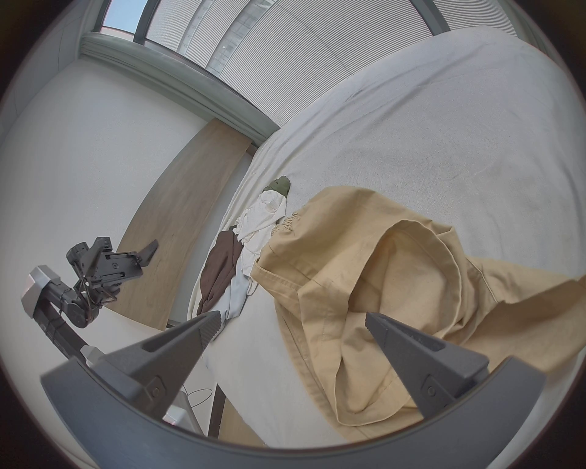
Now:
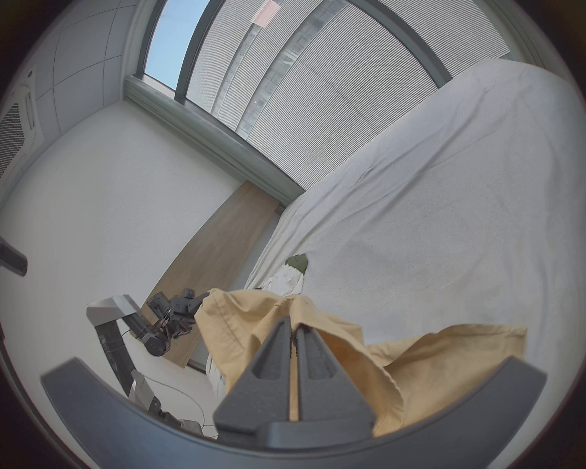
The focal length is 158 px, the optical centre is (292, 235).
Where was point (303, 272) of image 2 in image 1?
[285, 195]
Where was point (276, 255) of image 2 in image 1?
[251, 190]
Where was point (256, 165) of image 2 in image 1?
[225, 98]
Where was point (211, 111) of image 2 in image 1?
[176, 50]
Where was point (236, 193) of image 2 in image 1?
[203, 131]
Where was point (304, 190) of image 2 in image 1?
[279, 127]
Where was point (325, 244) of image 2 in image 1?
[310, 162]
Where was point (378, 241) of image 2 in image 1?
[380, 143]
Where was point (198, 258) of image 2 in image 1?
[163, 205]
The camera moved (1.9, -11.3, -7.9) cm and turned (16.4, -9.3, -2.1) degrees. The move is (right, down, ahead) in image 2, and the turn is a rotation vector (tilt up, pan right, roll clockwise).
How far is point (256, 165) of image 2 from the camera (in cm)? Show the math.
Same point in image 1: (225, 98)
Lens distortion: too large to triangulate
Depth by eye ~ 126.3 cm
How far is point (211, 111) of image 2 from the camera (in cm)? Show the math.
Same point in image 1: (176, 50)
Lens distortion: too large to triangulate
Depth by eye ~ 115.7 cm
